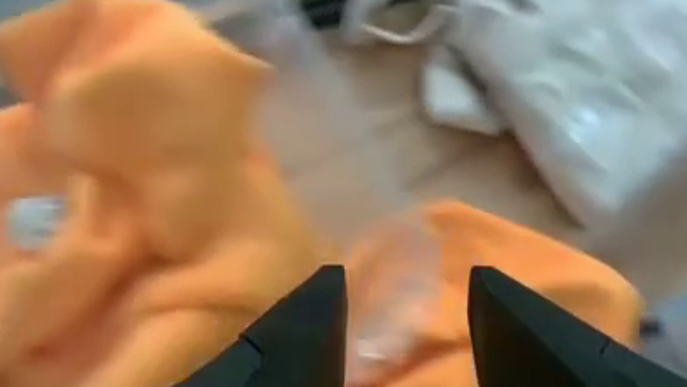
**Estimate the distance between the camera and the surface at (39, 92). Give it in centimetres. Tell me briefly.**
21.6 cm.

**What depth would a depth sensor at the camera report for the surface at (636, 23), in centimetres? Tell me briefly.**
47.6 cm from the camera.

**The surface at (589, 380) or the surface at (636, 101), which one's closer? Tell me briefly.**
The surface at (589, 380).

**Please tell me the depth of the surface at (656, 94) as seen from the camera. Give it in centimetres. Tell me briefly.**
That's 46.6 cm.

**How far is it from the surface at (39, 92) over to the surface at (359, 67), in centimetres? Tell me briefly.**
It's about 25.0 cm.

